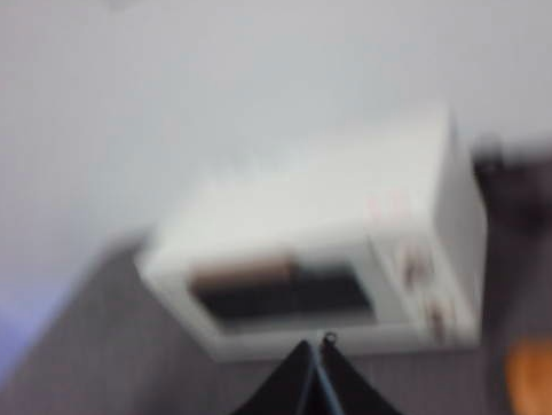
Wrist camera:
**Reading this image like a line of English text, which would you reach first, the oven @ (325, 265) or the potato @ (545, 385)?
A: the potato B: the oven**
B

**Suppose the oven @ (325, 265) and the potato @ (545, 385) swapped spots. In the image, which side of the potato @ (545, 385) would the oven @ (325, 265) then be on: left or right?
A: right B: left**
A

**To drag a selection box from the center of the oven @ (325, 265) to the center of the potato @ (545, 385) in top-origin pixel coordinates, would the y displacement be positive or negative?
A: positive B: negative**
A

